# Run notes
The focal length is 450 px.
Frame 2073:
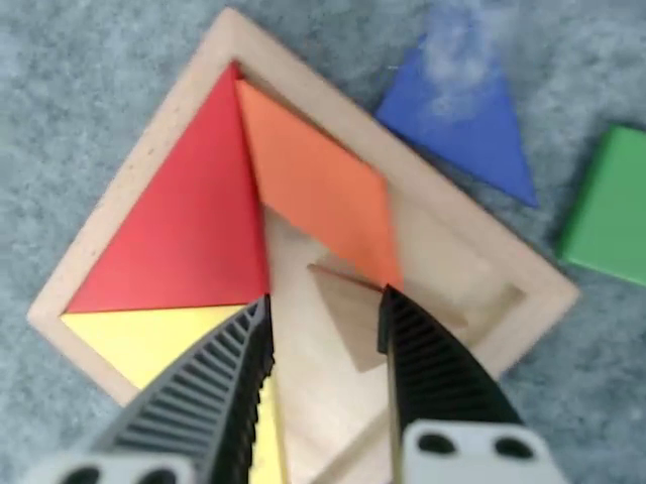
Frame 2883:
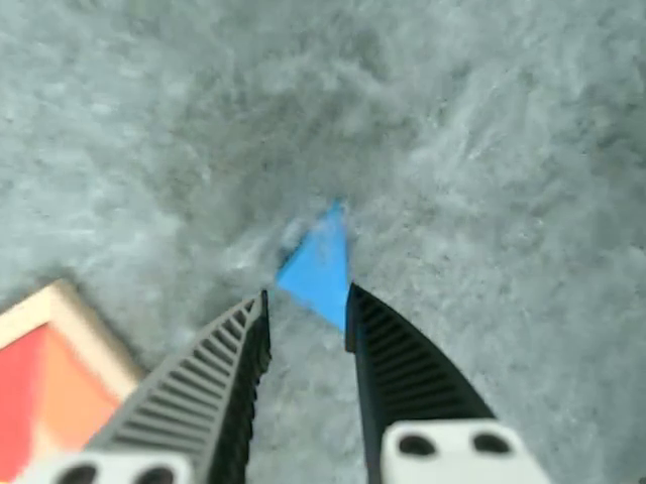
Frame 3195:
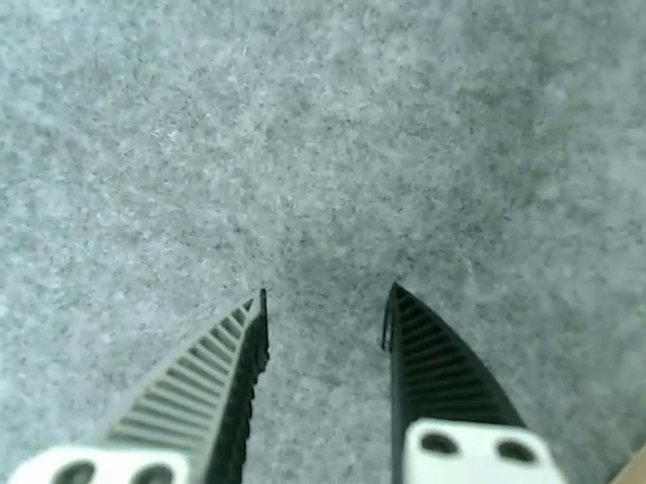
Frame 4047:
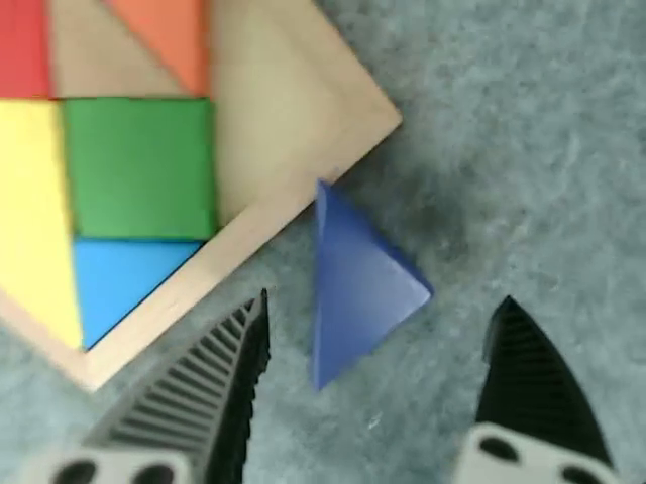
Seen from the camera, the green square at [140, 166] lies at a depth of 120 millimetres.
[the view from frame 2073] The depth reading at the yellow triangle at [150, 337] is 144 millimetres.
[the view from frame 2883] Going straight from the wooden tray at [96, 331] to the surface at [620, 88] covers 174 millimetres.
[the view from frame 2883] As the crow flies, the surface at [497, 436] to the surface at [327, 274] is 82 millimetres.
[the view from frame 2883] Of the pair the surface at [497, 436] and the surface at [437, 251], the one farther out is the surface at [437, 251].
